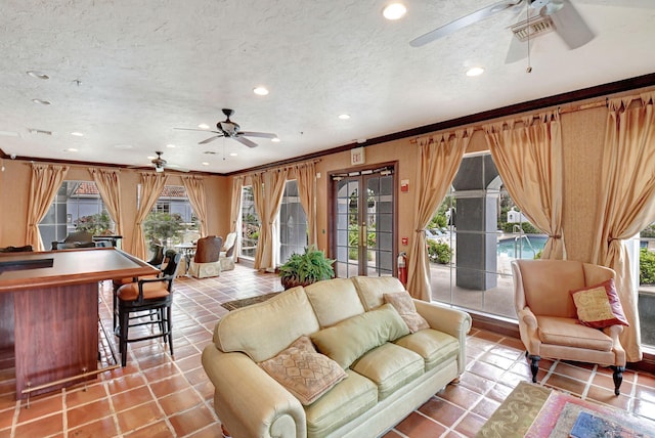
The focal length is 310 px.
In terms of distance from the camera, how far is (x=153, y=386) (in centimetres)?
279

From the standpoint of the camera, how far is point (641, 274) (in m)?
3.32

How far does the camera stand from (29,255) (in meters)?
3.90

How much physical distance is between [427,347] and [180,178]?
853 centimetres

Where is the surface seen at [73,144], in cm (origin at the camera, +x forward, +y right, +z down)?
(581, -472, -138)

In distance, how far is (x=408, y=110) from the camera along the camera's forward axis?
4.02 metres

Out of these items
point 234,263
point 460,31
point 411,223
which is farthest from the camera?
point 234,263

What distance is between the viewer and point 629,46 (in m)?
2.47

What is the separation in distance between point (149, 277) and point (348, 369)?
9.58 feet

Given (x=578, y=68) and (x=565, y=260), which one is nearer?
(x=578, y=68)

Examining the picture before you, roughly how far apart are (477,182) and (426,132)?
1.06 metres

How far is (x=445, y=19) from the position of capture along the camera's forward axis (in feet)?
7.07

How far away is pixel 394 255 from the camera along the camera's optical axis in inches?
208

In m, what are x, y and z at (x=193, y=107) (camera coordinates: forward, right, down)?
(3.86, -1.65, -1.37)

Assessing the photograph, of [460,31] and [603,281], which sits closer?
[460,31]

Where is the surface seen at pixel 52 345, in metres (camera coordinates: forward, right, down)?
(2.69, -2.36, 1.09)

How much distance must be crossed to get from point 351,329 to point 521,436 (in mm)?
1138

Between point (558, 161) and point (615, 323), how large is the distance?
5.70ft

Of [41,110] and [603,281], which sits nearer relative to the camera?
[603,281]

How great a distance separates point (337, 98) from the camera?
3641mm

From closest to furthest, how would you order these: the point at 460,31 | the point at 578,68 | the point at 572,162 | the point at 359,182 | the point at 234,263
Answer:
the point at 460,31 → the point at 578,68 → the point at 572,162 → the point at 359,182 → the point at 234,263

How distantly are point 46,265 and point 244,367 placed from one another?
2.77m

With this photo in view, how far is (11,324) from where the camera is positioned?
3.28m
